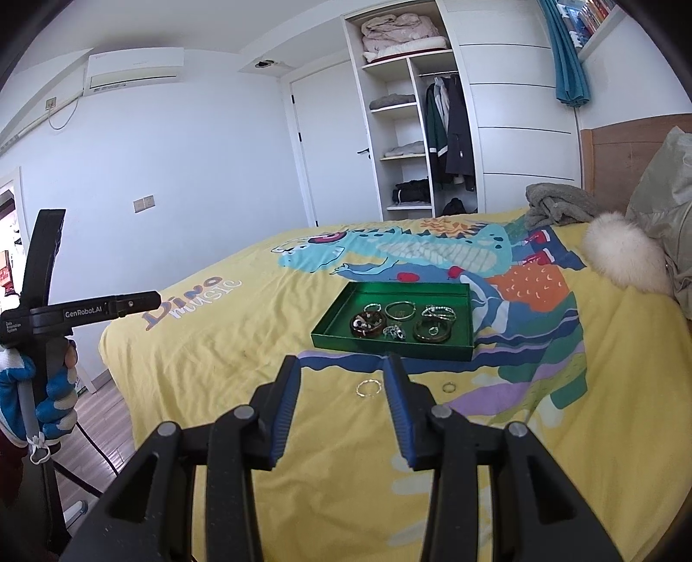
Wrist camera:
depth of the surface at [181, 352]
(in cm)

It's 54.8 centimetres away.

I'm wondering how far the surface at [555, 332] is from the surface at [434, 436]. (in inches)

Looks like 16.7 inches.

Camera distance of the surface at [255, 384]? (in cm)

44.8 centimetres or so.

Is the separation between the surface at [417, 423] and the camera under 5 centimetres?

no

